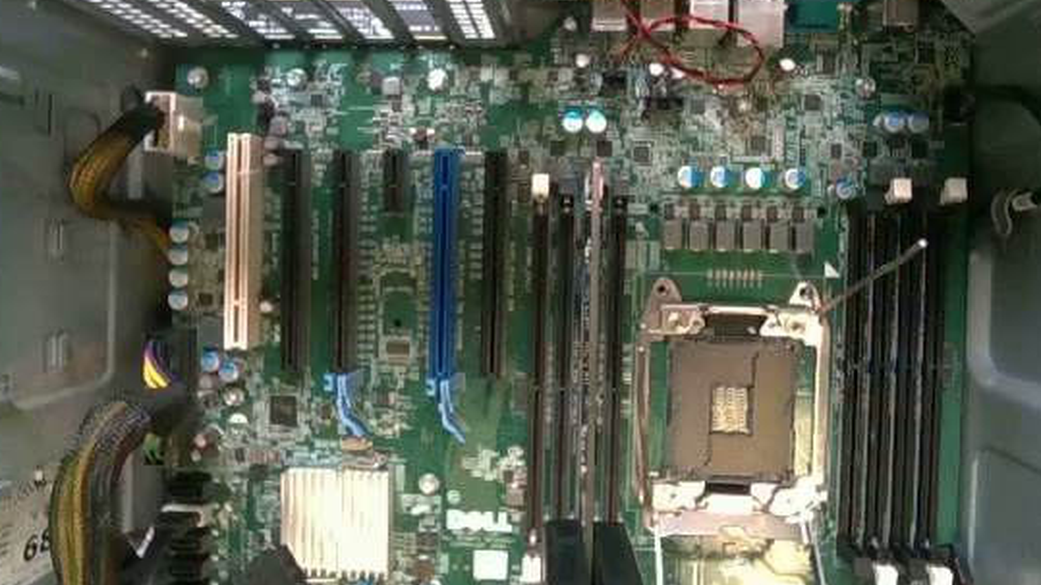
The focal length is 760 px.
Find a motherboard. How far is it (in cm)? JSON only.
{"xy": [499, 292], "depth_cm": 30.2}
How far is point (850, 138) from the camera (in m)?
0.302
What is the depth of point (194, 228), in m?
0.313
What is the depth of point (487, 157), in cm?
30.3
